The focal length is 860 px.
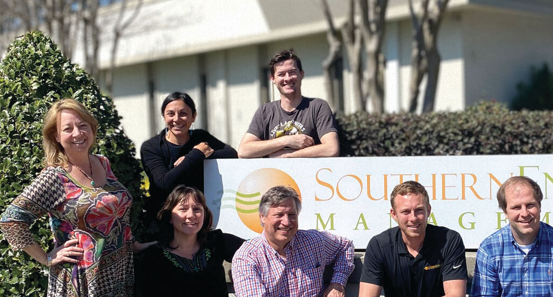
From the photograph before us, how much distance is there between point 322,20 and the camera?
17580mm

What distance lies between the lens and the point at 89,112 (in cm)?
487

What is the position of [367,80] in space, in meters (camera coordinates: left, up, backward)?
(-1.28, 0.96, -12.08)

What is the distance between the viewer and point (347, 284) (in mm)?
4898

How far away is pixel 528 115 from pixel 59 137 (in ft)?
18.1

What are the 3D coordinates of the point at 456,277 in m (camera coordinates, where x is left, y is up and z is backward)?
(-0.92, -0.67, -4.35)

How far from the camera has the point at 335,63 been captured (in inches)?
666

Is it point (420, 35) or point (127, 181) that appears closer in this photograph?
point (127, 181)

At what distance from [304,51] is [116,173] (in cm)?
1434

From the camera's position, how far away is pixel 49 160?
4317mm

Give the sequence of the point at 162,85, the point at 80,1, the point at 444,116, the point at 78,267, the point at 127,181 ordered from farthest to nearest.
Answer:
the point at 162,85
the point at 80,1
the point at 444,116
the point at 127,181
the point at 78,267

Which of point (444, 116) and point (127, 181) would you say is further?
point (444, 116)

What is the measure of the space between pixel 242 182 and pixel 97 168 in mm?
1482

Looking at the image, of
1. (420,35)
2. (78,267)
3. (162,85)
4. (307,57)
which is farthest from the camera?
(162,85)

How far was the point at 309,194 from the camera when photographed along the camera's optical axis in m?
5.67

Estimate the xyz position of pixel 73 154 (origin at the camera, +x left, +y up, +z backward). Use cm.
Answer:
(96, -3, -429)

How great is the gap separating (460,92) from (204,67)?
8372mm

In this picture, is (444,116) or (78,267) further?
(444,116)

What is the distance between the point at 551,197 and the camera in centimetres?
530

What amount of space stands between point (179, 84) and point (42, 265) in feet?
62.0

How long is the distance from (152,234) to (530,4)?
42.1 feet

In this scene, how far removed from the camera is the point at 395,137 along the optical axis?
27.8ft

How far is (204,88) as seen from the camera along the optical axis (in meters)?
22.4
